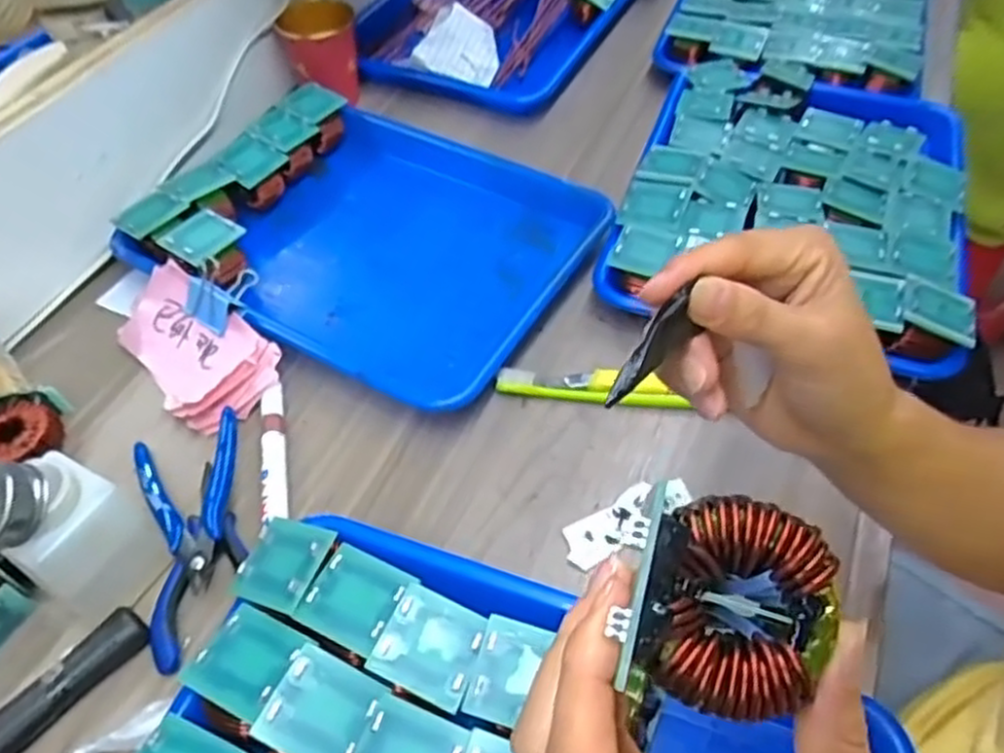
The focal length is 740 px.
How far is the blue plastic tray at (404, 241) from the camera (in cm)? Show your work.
Edge pixels: (239, 209), (518, 345)
Actual span ≈ 24.1 cm
Span in pixels = √((518 - 239)² + (345 - 209)²) = 310 px
Depth = focal length × actual span / span in pixels = 740 × 24.1 / 310 = 57.5 cm
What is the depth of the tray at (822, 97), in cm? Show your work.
Edge pixels: (593, 270), (966, 270)
Actual span ≈ 29.6 cm
Span in pixels = 966 - 593 = 373 px
Depth = focal length × actual span / span in pixels = 740 × 29.6 / 373 = 58.7 cm
